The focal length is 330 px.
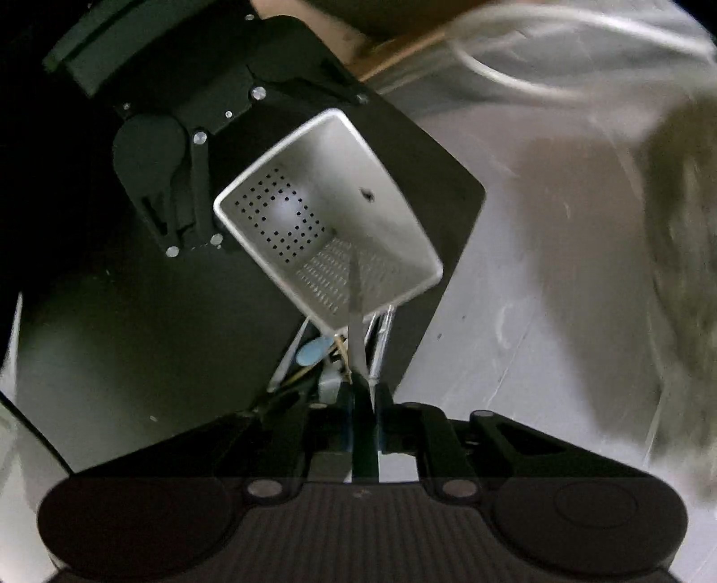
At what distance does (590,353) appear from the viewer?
0.759 ft

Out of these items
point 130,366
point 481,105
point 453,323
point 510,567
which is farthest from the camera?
point 481,105

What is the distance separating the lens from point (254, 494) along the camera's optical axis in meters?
0.053

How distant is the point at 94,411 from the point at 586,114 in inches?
24.52

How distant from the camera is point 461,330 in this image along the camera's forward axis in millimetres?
342

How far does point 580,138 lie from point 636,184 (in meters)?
0.098

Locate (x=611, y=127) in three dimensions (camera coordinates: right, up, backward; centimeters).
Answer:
(27.6, 20.8, -25.4)

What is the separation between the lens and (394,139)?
0.312 meters

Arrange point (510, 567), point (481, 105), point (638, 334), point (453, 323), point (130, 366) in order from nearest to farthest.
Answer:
point (510, 567), point (638, 334), point (130, 366), point (453, 323), point (481, 105)

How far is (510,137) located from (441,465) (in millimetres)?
436

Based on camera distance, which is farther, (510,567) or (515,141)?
(515,141)

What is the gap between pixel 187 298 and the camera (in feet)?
0.842

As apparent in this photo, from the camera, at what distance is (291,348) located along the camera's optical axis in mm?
316

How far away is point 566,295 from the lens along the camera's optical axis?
0.264m

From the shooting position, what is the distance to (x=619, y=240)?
0.761 ft

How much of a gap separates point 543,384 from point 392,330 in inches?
7.09

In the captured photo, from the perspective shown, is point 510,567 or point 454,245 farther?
point 454,245

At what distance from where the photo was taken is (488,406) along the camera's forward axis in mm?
289

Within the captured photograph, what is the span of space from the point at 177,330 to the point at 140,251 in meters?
0.077

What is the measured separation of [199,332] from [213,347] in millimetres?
20

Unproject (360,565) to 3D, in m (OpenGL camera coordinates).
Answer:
(-0.001, -0.037, -0.038)

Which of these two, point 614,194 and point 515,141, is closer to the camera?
point 614,194

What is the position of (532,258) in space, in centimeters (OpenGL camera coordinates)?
(16.8, 5.4, -30.2)
